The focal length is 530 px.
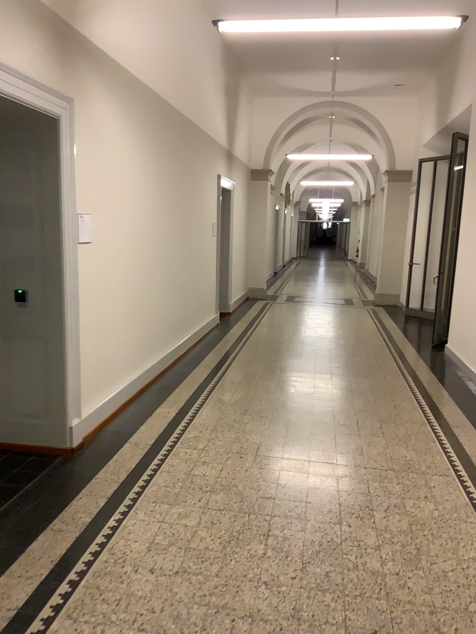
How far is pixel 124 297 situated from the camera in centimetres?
471

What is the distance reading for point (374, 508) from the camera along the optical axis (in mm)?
3217

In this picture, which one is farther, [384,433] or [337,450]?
[384,433]

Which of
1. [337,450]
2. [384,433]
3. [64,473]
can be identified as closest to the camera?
[64,473]

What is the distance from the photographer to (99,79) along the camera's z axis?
13.4ft

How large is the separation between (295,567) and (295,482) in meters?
0.89

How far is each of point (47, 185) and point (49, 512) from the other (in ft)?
6.83

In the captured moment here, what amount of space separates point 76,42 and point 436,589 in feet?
13.1

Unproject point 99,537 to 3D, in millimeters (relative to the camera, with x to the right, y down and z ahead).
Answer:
(-735, 1214, 2807)

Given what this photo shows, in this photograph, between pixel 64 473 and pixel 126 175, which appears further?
pixel 126 175

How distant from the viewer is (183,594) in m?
2.41

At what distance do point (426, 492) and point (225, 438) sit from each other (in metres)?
1.53

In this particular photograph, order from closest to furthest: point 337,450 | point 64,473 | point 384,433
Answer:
point 64,473, point 337,450, point 384,433

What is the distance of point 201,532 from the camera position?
288 cm

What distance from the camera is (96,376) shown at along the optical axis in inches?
170

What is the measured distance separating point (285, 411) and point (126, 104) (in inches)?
122

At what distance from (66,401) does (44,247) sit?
111cm

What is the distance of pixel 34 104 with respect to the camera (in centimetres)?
314

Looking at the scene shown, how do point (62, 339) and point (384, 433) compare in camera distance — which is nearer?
point (62, 339)

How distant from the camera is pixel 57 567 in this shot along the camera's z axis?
8.34 feet

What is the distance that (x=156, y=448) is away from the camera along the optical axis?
12.9ft

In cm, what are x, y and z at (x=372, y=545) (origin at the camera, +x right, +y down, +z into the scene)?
(73, 127, 283)

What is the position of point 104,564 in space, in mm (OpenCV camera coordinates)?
(-654, 1254, 2588)
